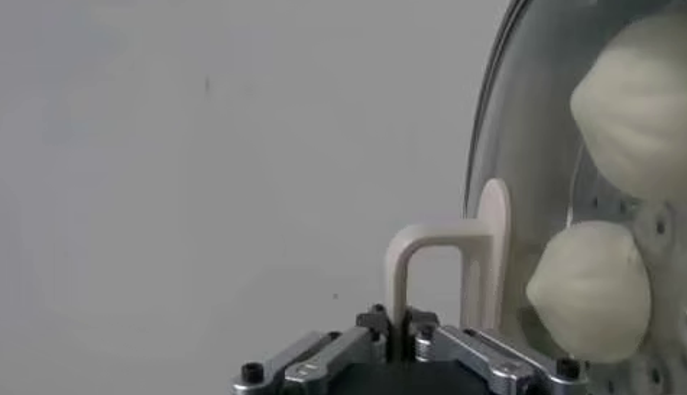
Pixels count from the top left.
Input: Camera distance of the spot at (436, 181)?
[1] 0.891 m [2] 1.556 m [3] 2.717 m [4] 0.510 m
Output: 4
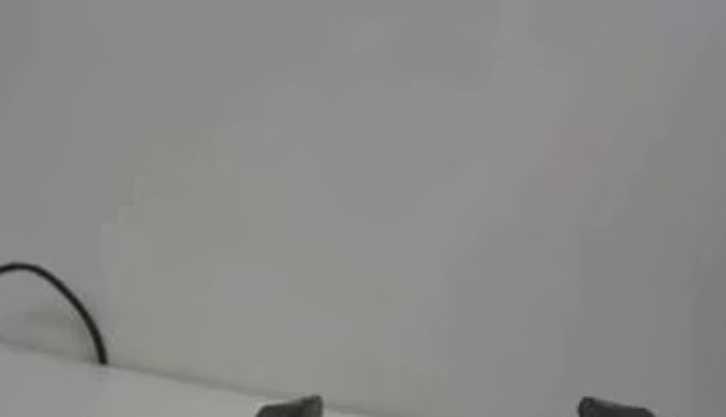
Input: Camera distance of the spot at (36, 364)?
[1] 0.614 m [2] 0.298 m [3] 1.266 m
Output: 1
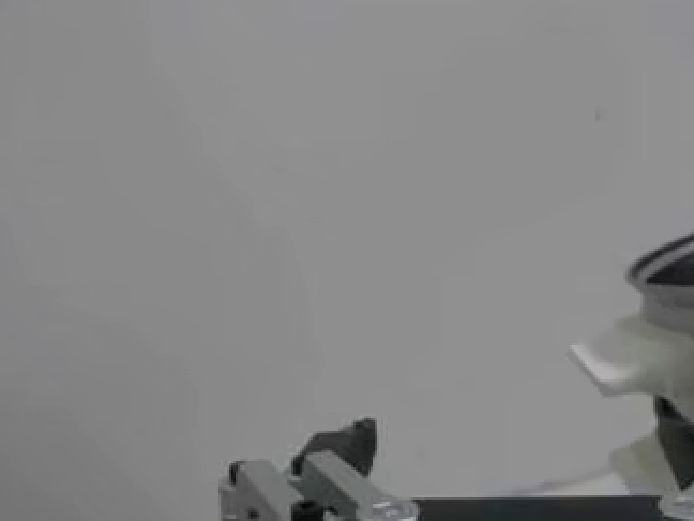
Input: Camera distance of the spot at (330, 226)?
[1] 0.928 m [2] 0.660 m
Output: 2
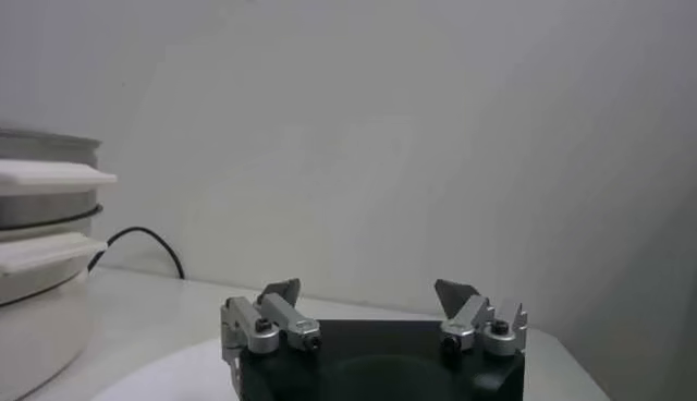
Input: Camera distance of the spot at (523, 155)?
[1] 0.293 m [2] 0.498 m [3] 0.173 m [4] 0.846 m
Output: 2
